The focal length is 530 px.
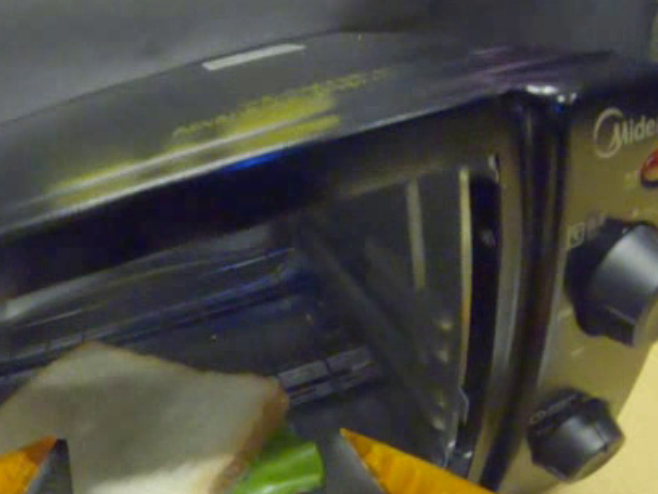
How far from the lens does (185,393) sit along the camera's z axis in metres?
0.200

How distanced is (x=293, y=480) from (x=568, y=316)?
4.58 inches

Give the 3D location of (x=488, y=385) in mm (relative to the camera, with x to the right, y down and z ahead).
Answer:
(53, 48, 153)

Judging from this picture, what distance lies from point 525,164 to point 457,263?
1.60 inches

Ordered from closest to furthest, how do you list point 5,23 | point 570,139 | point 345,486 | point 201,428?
point 570,139
point 345,486
point 201,428
point 5,23

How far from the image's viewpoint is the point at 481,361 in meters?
0.151

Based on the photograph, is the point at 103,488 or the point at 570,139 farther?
the point at 103,488

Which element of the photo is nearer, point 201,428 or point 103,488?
point 103,488

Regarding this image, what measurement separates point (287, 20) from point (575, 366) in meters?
0.460

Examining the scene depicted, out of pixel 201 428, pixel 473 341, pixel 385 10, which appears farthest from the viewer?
pixel 385 10

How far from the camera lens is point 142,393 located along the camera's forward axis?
202 millimetres

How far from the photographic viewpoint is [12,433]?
0.612 feet

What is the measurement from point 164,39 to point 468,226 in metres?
0.422

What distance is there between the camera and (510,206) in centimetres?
12.1

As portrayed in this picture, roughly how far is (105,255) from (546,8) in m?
0.720

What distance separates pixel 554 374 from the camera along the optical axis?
149 millimetres

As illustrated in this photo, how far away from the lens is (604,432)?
6.16 inches

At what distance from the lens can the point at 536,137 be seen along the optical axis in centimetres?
11.1

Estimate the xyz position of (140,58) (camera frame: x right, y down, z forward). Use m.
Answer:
(-0.170, -0.206, 0.437)

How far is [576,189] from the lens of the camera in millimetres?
117

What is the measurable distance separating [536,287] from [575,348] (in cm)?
3.6

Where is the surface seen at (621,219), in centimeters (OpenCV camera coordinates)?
(8.7, -0.9, 13.2)

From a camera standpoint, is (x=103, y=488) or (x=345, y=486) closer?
(x=345, y=486)
